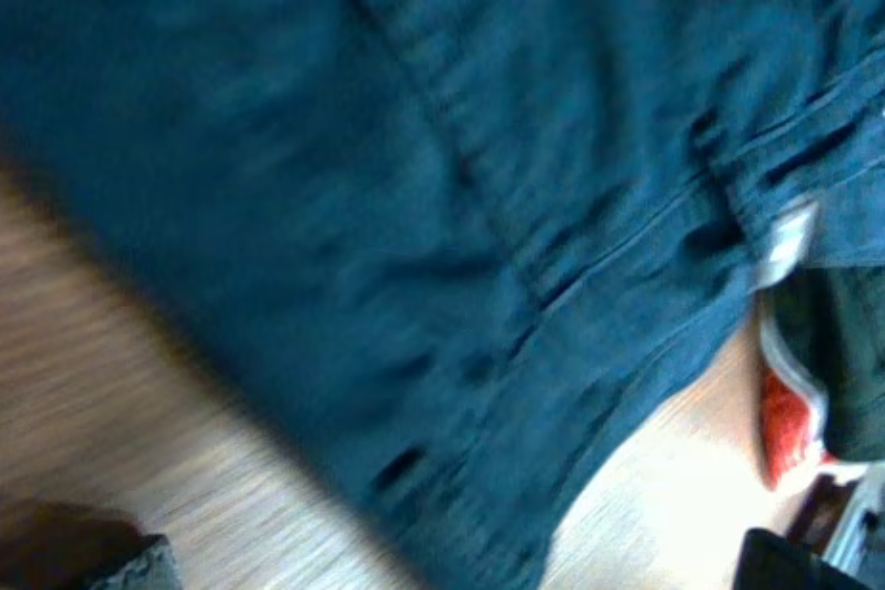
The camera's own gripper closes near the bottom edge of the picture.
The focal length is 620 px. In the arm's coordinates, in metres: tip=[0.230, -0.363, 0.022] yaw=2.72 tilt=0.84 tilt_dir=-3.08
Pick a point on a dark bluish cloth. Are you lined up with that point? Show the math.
Dark bluish cloth: at (435, 200)
Going straight down, the gripper lands at: (324, 504)
Gap right in the picture ≈ 0.023 m
Gap up in the picture ≈ 0.059 m
Picture right, in the arm's axes = (cos(yaw), sin(yaw)) = (cos(2.72), sin(2.72)) = (-0.912, 0.409)
Picture up, in the arm's axes = (-sin(yaw), cos(yaw)) = (-0.409, -0.912)
Move = gap right × picture right + gap up × picture up = 0.023 × (-0.912, 0.409) + 0.059 × (-0.409, -0.912) = (-0.045, -0.044) m
Goal = tip + move = (0.230, -0.363) + (-0.045, -0.044) = (0.185, -0.407) m
Distance to move = √((-0.045)² + (-0.044)²) = 0.063 m
Lined up (within 0.02 m)? 0.063 ≥ 0.02, so no
